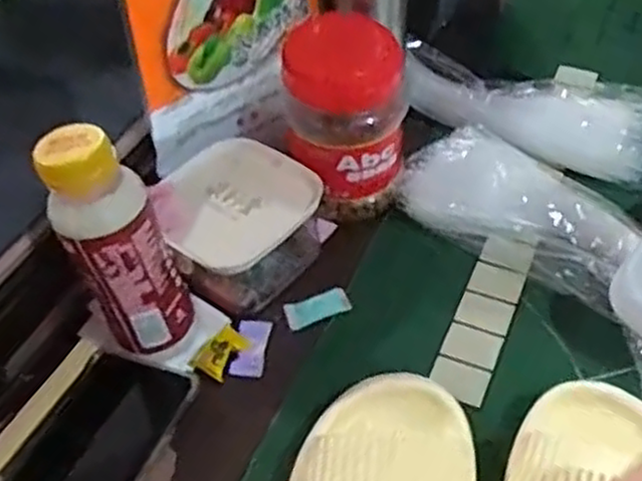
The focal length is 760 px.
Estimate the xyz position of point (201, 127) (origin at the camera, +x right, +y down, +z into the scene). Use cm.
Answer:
(-8.9, -8.5, 57.9)

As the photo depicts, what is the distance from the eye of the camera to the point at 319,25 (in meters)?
0.526

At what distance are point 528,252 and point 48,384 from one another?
359 mm

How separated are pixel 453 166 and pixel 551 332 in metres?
0.153

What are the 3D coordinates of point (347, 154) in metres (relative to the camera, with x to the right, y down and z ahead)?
(0.020, -0.064, 0.568)

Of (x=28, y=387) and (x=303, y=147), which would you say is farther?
(x=303, y=147)

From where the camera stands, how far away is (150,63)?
0.496m

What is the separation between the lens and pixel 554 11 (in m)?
0.808

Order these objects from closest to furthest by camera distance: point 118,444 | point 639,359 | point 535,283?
point 639,359 < point 535,283 < point 118,444

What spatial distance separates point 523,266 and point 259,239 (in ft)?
0.669

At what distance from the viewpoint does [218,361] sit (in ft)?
1.713

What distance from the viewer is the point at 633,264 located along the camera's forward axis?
49.8cm

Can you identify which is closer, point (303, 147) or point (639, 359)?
point (639, 359)

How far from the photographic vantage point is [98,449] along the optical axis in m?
0.608

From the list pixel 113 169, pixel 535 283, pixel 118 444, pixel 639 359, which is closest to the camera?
pixel 113 169

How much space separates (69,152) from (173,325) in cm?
14.7

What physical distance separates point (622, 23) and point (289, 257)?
18.92 inches

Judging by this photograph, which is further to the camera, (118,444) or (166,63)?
(118,444)

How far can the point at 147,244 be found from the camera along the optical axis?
1.521 feet

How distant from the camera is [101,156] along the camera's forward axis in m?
0.431

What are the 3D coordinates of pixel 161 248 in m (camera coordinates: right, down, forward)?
(-0.099, 0.005, 0.482)

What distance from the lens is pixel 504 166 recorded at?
0.582 metres

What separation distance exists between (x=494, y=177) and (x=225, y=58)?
0.219m
